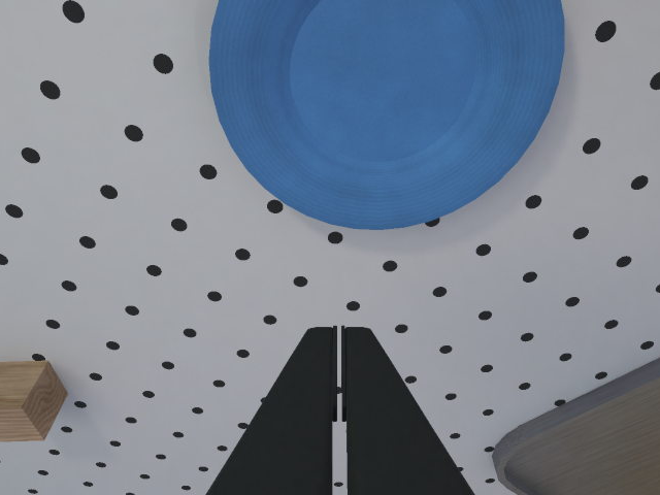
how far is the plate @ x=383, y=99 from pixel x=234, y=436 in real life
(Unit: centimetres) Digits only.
29.2
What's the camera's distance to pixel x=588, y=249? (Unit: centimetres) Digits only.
27.1
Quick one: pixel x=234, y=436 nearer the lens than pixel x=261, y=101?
No.
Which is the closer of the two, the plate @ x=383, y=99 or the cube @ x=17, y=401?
plate
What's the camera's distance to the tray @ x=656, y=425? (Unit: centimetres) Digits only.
37.3
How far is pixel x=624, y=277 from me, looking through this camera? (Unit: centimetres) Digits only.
28.4
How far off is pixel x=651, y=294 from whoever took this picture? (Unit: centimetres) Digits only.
29.3
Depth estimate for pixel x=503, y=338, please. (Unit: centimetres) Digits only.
31.6
